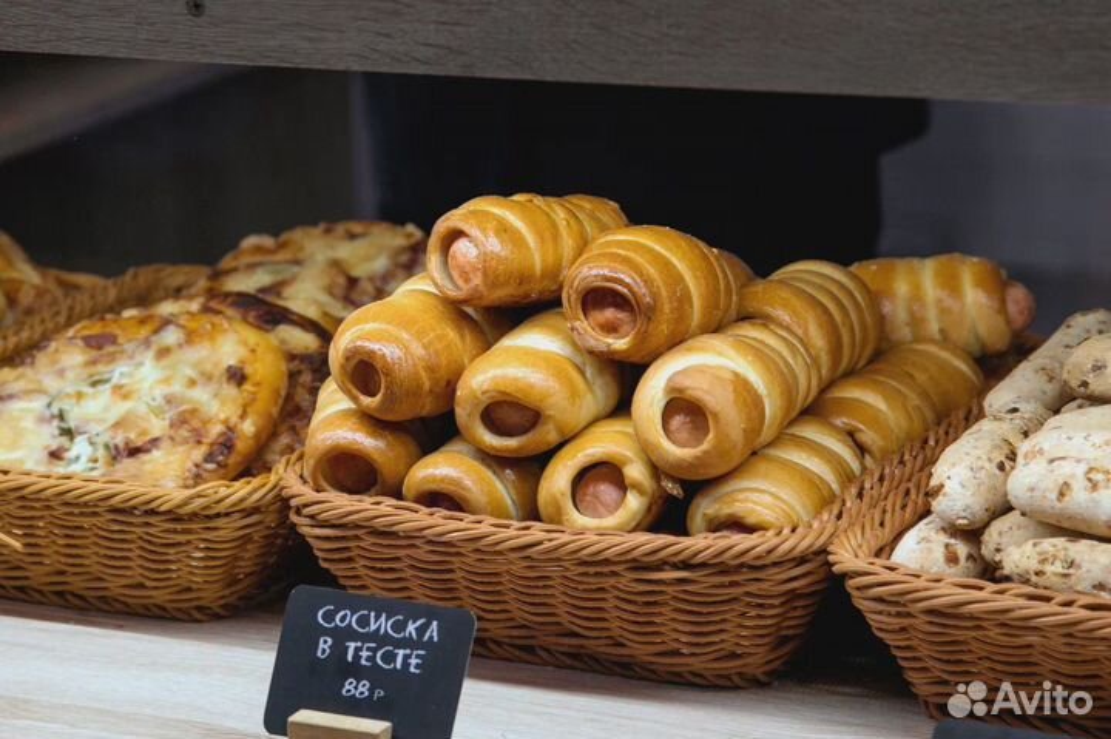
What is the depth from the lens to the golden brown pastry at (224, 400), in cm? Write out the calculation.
Opposite edges: (121, 338), (329, 338)
Physical size across the line of sight ≈ 11.4 cm
Apparent size = 329 − 121 = 208 px
Focal length ≈ 3160 px
Depth = focal length × physical size / apparent size = 3160 × 11.4 / 208 = 173.2 cm
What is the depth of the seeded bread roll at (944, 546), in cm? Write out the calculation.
Opposite edges: (899, 539), (986, 572)
Physical size across the line of sight ≈ 4.4 cm
Apparent size = √((986 − 899)² + (572 − 539)²) = 93 px
Depth = focal length × physical size / apparent size = 3160 × 4.4 / 93 = 149.5 cm
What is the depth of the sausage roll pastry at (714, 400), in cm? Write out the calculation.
Opposite edges: (643, 450), (799, 340)
Physical size across the line of sight ≈ 9.2 cm
Apparent size = √((799 − 643)² + (450 − 340)²) = 191 px
Depth = focal length × physical size / apparent size = 3160 × 9.2 / 191 = 152.2 cm
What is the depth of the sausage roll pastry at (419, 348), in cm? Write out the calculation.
Opposite edges: (445, 298), (361, 410)
Physical size across the line of sight ≈ 7.0 cm
Apparent size = √((445 − 361)² + (410 − 298)²) = 140 px
Depth = focal length × physical size / apparent size = 3160 × 7.0 / 140 = 158.0 cm
